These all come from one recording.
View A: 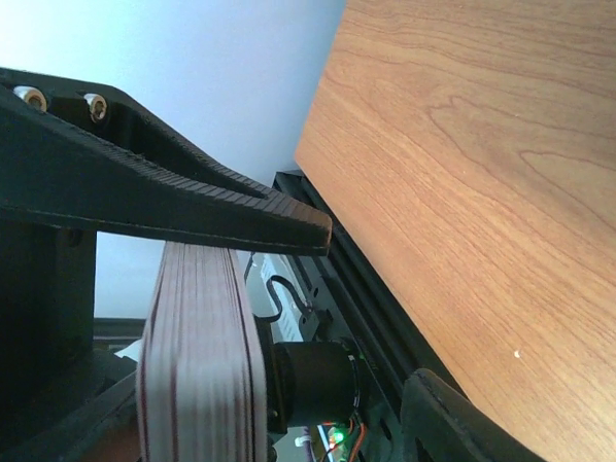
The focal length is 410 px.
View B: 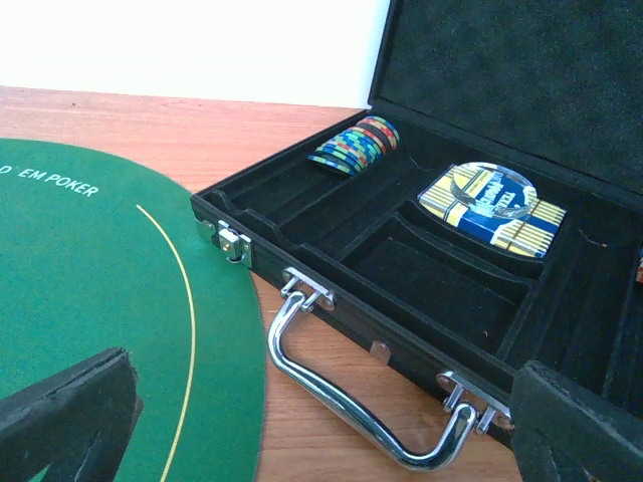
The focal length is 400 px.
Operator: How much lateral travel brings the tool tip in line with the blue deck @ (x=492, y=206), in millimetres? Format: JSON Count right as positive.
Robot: {"right_mm": 116}
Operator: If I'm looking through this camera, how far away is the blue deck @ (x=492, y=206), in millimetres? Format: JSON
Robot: {"answer_mm": 276}
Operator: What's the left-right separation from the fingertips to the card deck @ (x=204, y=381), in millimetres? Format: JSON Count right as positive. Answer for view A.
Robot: {"right_mm": -12}
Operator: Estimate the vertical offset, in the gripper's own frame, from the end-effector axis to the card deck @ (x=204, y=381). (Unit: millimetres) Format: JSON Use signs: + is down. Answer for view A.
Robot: {"down_mm": -29}
